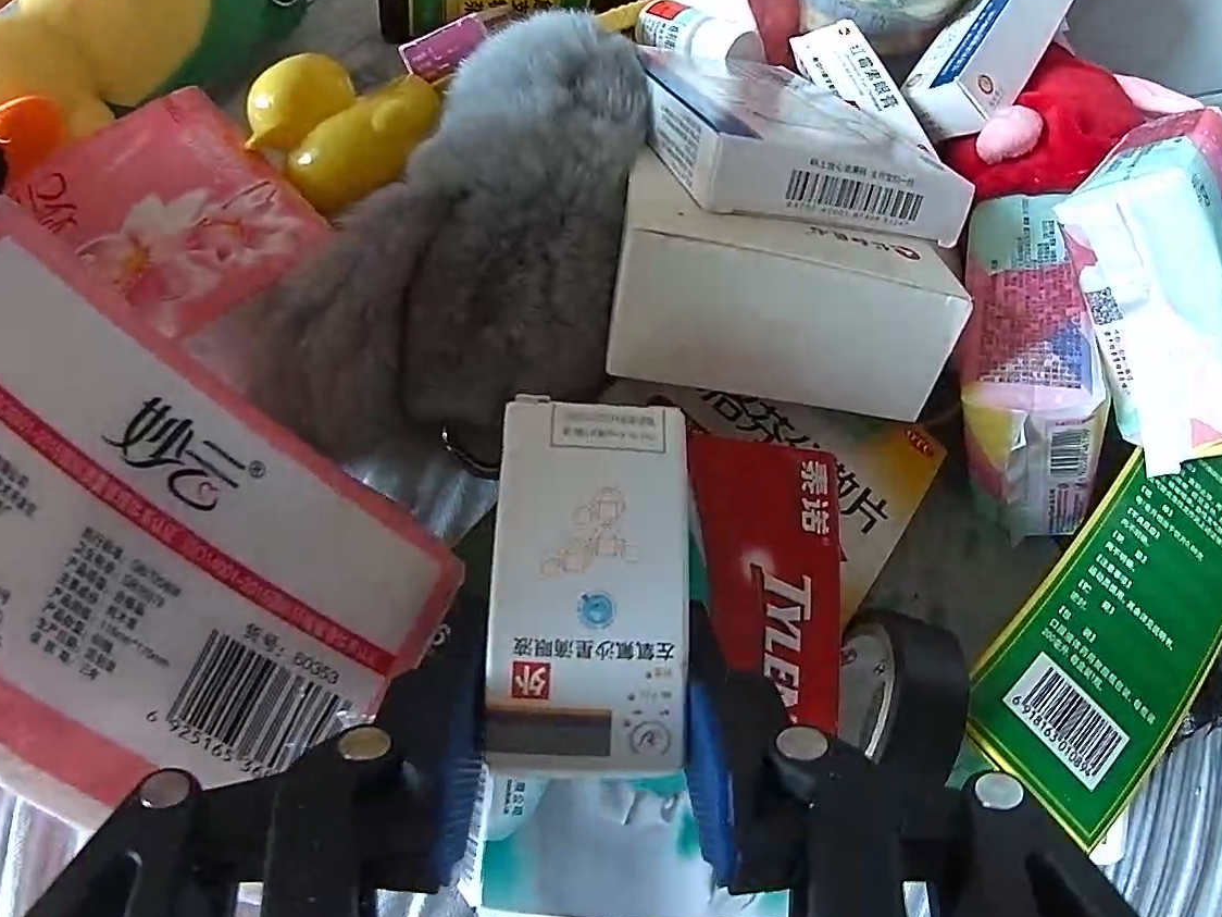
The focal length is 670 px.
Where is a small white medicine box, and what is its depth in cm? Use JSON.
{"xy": [586, 584], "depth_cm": 9.8}
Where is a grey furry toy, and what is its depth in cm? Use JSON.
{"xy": [468, 234], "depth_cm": 13.9}
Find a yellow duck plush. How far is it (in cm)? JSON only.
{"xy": [111, 9], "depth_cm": 16.0}
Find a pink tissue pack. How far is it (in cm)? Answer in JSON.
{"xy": [79, 541], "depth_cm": 8.3}
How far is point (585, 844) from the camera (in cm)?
10.8
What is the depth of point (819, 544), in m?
0.13
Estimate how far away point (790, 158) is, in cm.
12.3
